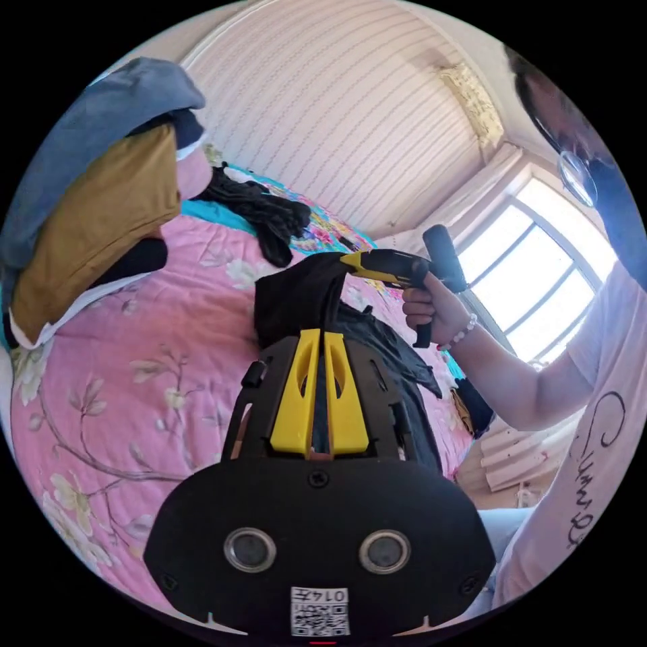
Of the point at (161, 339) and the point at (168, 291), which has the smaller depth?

point at (161, 339)

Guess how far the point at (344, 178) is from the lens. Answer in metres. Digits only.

1.43

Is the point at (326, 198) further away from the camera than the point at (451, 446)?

Yes.

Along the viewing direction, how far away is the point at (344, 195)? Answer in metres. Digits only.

1.56

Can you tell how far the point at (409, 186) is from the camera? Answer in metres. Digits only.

1.57

